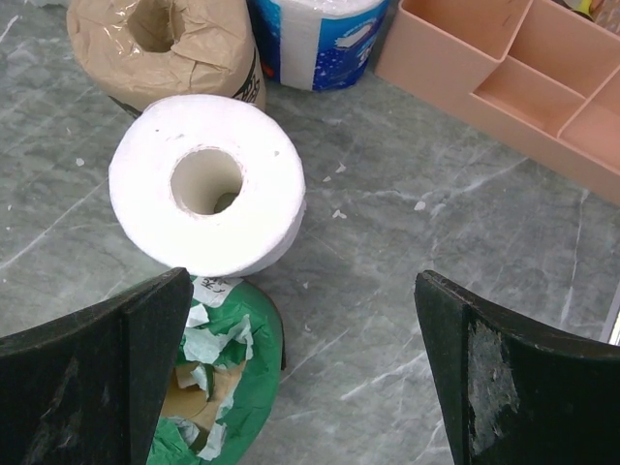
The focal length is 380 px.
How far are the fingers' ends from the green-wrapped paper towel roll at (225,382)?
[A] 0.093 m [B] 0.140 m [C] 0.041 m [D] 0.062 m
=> A
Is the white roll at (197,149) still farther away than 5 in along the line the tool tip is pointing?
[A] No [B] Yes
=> A
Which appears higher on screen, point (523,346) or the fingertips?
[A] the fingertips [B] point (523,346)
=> A
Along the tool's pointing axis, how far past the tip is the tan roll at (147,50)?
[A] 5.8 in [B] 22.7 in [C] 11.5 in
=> A
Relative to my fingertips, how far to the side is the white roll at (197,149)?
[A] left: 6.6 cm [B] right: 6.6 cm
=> A
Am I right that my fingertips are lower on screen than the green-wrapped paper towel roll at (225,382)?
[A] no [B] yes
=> A
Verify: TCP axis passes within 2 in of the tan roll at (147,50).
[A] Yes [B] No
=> B
